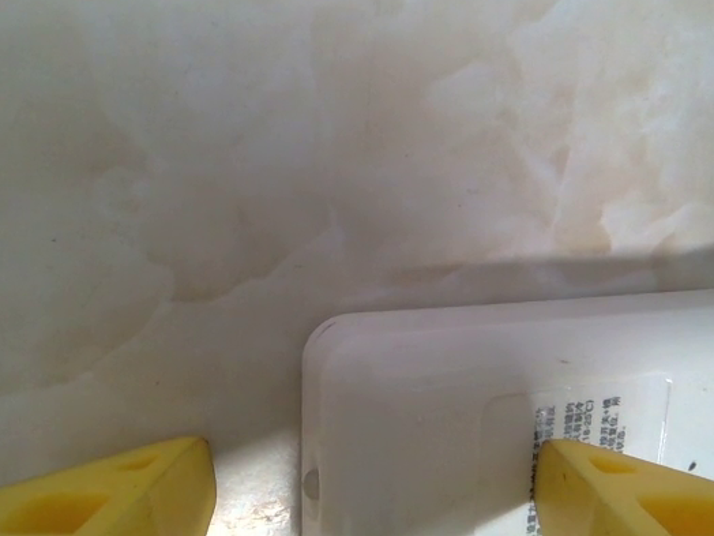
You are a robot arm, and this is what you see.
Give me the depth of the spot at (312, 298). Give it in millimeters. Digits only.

95

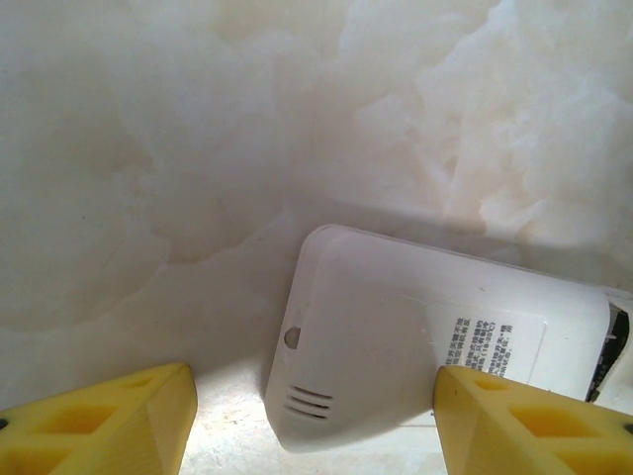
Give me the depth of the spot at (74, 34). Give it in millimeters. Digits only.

74

